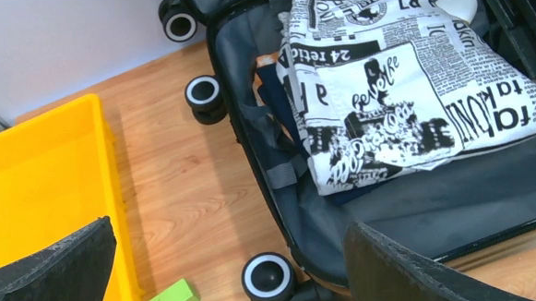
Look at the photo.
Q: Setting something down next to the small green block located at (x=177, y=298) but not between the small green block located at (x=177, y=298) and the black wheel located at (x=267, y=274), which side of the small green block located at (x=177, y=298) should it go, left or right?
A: left
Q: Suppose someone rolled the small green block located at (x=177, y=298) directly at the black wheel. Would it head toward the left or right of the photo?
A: right
